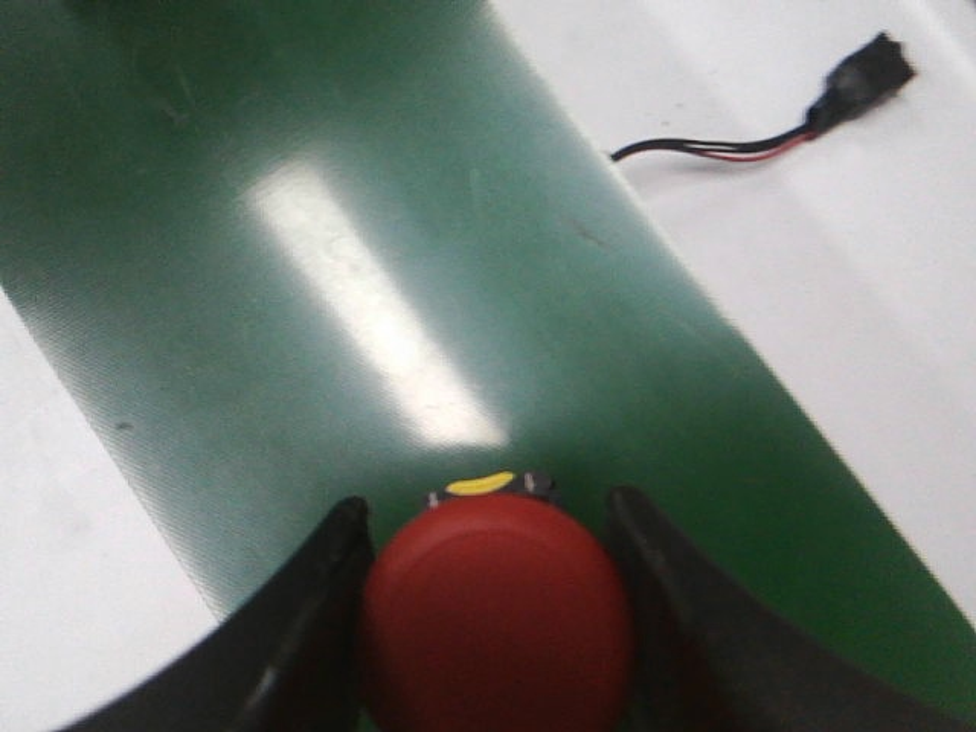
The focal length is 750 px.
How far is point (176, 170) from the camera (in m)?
0.200
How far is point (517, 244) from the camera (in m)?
0.198
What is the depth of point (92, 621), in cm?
25.2
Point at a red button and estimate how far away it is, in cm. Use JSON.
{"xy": [496, 629], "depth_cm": 9.1}
